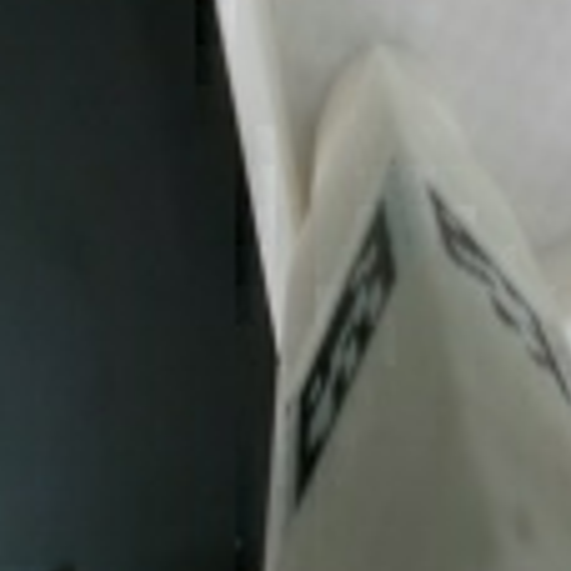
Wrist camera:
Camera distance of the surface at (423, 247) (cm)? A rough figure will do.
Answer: Approx. 9 centimetres.
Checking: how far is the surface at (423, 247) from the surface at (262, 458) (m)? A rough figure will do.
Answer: Approx. 0.11 metres.
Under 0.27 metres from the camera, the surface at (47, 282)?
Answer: Yes.
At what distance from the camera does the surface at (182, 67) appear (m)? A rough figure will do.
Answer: Approx. 0.18 metres.
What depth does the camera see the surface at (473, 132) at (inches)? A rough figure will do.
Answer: Approx. 7 inches.
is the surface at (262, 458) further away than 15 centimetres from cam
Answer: Yes.
